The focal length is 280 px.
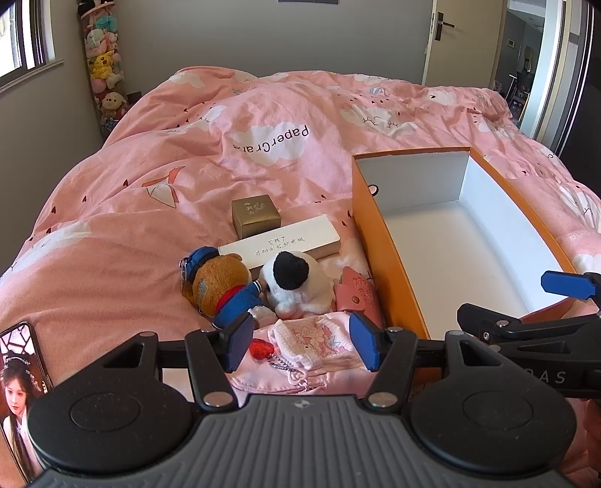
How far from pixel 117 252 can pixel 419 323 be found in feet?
1.05

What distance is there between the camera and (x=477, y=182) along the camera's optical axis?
1.272 ft

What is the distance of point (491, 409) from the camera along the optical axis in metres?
0.05

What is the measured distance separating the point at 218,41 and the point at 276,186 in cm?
178.4

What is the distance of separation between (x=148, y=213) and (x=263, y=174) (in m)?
0.24

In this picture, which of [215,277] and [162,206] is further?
[162,206]

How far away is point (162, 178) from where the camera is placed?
45.0 cm

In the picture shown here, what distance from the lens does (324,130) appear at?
566 millimetres

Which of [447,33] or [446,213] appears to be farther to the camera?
[447,33]

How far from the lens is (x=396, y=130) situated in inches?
26.58

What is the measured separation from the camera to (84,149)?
1407mm

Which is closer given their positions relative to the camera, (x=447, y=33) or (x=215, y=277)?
(x=215, y=277)

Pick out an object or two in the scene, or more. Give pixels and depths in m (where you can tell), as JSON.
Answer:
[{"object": "pink wallet", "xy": [357, 295], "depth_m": 0.314}, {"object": "white glasses case", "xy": [280, 245]}, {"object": "phone", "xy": [19, 390]}, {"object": "pink duvet", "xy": [263, 124], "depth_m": 0.584}, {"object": "door", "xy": [438, 38], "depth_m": 1.521}, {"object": "gold box", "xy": [256, 216], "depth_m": 0.384}]

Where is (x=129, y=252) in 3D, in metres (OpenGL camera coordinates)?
(-0.202, -0.001, -0.286)

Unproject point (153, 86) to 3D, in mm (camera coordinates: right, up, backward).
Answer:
(-1117, 1245, -1638)

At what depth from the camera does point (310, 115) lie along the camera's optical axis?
58.5 cm

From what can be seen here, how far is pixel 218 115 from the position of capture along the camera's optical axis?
0.62m

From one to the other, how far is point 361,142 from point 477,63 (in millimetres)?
2261
